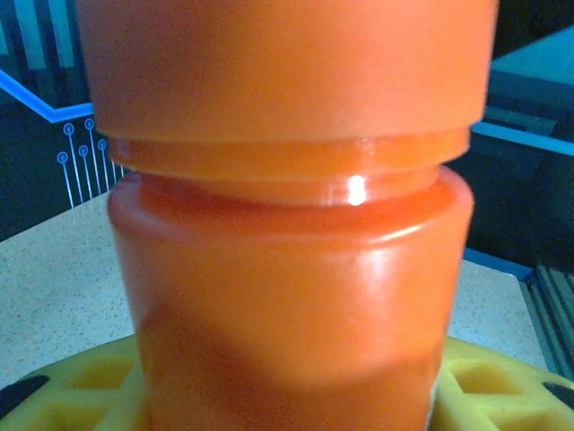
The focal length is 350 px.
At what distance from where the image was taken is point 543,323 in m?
0.499

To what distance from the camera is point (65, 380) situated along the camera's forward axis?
61 mm

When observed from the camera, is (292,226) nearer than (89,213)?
Yes

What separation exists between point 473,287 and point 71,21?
0.692 m

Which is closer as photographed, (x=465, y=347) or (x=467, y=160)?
(x=465, y=347)

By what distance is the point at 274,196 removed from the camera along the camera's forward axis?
0.144 feet

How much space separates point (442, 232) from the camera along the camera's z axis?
0.047 meters

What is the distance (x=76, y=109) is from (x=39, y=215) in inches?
6.48

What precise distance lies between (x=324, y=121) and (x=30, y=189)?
57.3cm

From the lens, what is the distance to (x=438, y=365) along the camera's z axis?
59 millimetres

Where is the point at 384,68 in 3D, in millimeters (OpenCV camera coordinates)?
(11, -16, 39)

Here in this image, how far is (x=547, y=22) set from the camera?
0.092 m

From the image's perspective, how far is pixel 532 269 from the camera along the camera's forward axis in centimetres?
62.0

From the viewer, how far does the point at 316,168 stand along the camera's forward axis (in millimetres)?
42

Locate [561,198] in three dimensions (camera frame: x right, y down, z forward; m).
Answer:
(0.447, -0.026, 0.561)

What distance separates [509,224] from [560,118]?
186 mm

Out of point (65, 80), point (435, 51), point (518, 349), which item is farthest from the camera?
point (65, 80)

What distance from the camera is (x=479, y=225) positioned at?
24.67 inches

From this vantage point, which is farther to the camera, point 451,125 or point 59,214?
point 59,214

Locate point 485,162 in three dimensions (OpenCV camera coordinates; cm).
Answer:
(33.2, -8.8, 57.9)

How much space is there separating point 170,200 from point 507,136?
63.6 centimetres

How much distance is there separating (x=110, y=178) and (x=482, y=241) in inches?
26.78

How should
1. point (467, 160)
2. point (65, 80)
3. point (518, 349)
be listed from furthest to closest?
point (467, 160)
point (65, 80)
point (518, 349)
